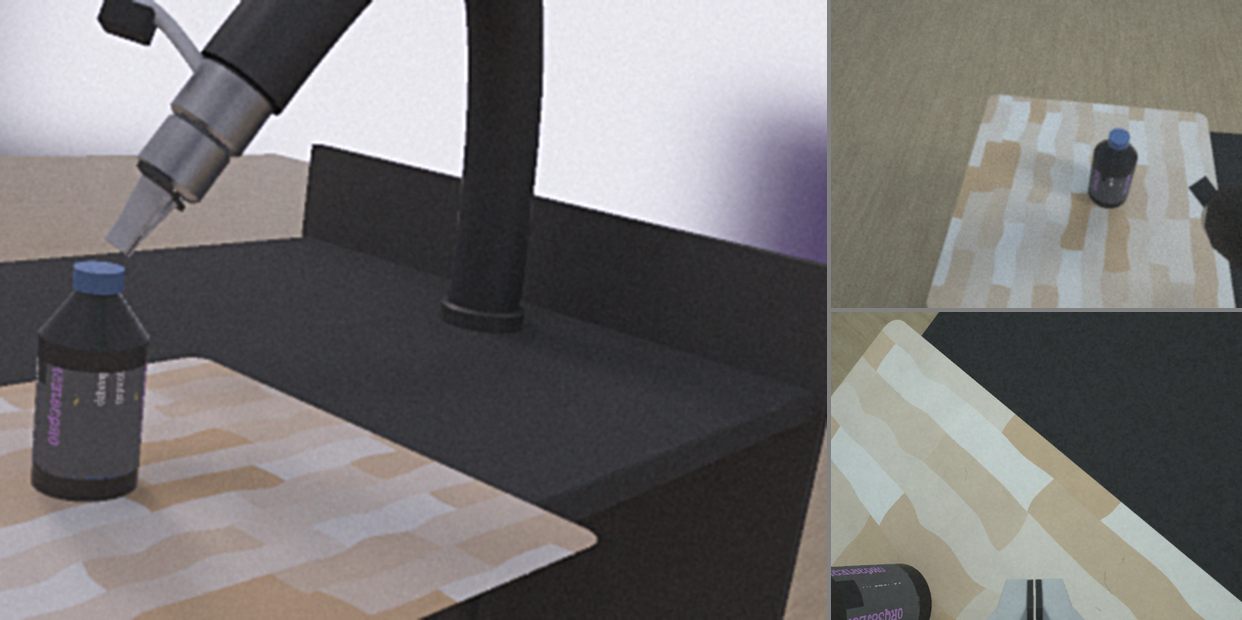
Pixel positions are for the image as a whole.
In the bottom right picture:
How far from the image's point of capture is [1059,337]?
0.305 m

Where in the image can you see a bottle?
[855,611]

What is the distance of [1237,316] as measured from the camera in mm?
260

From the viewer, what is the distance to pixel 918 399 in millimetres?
341

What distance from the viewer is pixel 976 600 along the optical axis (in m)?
0.282

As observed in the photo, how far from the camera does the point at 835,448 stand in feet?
1.194

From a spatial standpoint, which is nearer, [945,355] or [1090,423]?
[1090,423]

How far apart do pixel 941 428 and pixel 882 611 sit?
0.152m

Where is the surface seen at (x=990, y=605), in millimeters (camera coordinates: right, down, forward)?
(-34, 103, 278)

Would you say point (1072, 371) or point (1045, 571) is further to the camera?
point (1072, 371)

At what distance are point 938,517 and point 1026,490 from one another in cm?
7.9

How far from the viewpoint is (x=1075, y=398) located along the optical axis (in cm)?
28.9

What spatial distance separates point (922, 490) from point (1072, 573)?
0.475ft

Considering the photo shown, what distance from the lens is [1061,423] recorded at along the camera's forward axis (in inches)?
11.36

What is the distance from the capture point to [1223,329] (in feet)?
0.859

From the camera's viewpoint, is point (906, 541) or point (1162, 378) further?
point (906, 541)

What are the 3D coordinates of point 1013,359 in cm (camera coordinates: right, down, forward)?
(-1.9, -8.9, 31.6)

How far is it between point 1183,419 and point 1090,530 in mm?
100
